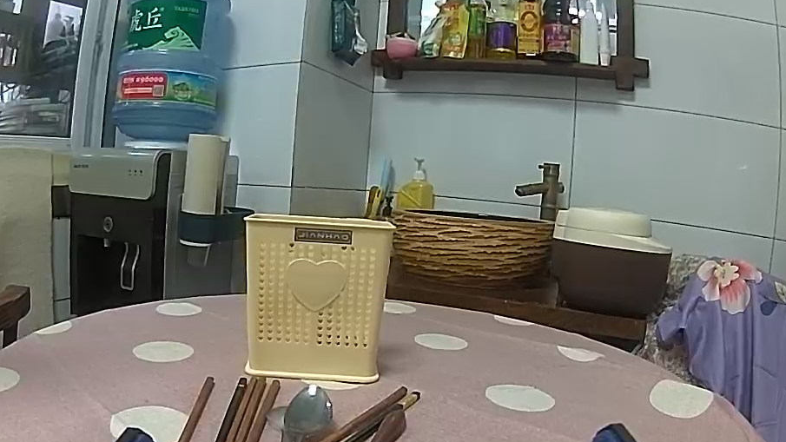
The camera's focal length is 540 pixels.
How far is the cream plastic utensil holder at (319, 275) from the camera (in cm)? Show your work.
True span ≈ 13.0 cm
Opposite edges: (246, 295), (382, 302)
Apparent span = sqrt((382 - 246)^2 + (302 - 295)^2) = 136 px
Depth = focal length * true span / apparent span = 540 * 13.0 / 136 = 51.6 cm
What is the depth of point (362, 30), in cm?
140.3
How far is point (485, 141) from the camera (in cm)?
141.5
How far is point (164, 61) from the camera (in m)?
1.054
